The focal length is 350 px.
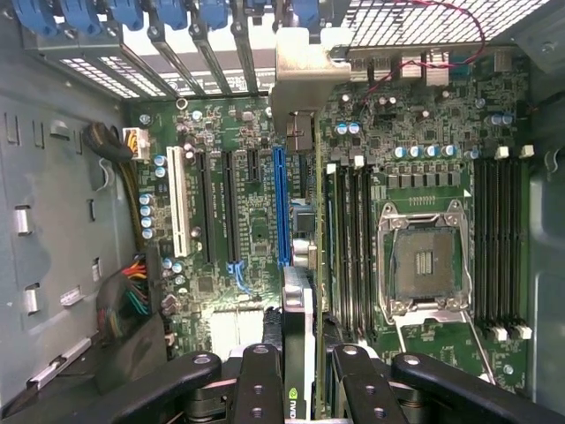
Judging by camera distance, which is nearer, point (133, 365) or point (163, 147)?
point (133, 365)

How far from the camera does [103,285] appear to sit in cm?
22.7

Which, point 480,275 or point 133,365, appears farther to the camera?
point 480,275

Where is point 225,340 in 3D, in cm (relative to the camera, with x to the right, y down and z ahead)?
(-4.7, 10.4, 28.9)

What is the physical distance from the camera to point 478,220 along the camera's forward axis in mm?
284

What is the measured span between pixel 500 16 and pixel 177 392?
0.254 meters

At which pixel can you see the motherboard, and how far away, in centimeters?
(256, 225), 28.5 centimeters

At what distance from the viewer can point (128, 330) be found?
230 millimetres

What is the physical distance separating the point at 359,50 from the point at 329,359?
215mm

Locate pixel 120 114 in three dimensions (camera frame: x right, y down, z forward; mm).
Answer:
(-126, -80, 271)

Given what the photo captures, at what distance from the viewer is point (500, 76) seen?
279 mm

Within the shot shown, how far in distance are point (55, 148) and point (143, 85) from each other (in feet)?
0.247

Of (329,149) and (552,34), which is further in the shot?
(329,149)

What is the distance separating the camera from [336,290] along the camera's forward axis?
0.289 m

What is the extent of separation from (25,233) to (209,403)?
13.3 centimetres

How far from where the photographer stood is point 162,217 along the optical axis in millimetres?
282

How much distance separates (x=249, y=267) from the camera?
0.288 m

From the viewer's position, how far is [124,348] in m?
0.206

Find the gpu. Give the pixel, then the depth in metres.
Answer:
(298, 327), 0.130 metres
